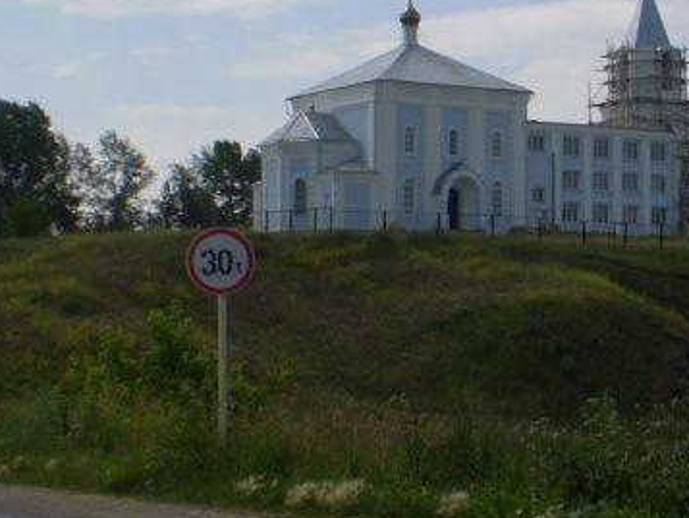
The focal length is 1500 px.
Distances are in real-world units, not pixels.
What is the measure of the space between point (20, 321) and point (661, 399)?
18724mm

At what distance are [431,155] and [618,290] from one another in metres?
20.8

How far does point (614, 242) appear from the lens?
69.9m

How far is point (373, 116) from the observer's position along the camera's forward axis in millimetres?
71621

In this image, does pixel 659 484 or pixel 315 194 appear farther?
pixel 315 194

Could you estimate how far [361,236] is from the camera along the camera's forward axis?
5965cm

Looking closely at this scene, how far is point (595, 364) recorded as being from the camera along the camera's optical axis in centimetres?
4535

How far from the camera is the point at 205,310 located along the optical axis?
1982 inches

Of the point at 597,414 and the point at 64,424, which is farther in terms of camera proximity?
the point at 64,424

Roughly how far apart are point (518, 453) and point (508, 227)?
59722 millimetres

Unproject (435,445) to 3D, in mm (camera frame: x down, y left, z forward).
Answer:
(1938, -951, 15685)

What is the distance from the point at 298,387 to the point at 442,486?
2473cm

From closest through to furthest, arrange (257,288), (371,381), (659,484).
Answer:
(659,484) < (371,381) < (257,288)

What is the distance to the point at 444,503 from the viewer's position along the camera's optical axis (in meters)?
13.5

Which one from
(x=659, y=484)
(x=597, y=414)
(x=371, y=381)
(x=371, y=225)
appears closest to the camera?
(x=659, y=484)

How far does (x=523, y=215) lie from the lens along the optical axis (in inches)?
2978

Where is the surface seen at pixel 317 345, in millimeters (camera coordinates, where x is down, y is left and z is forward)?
(2627, 799, 46454)

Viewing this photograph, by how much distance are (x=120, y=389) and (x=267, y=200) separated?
168ft

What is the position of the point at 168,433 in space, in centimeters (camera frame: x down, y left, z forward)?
(198, 198, 1748)

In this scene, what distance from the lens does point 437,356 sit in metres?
45.7

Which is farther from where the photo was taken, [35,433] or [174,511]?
[35,433]

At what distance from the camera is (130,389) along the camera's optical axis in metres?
23.0

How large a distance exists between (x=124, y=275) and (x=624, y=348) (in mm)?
17368
